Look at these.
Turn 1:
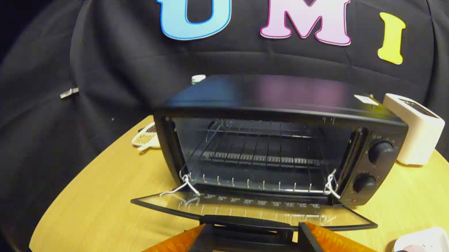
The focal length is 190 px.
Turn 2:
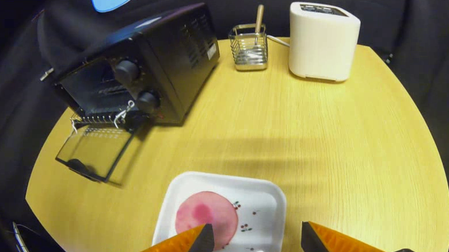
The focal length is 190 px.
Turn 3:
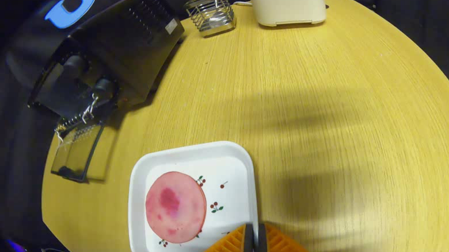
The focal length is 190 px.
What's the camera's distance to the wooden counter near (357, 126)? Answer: 0.155 meters.
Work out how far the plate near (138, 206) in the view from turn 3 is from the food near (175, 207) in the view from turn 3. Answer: 0.055 meters.
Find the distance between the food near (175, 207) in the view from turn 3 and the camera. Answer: 0.177 meters.
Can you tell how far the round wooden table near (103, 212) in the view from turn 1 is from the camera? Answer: 0.279 meters.
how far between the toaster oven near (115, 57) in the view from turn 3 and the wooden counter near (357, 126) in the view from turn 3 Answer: 0.317 meters.
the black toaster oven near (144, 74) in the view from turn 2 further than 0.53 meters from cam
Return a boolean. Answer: False
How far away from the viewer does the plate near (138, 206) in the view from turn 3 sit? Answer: 0.189 meters.
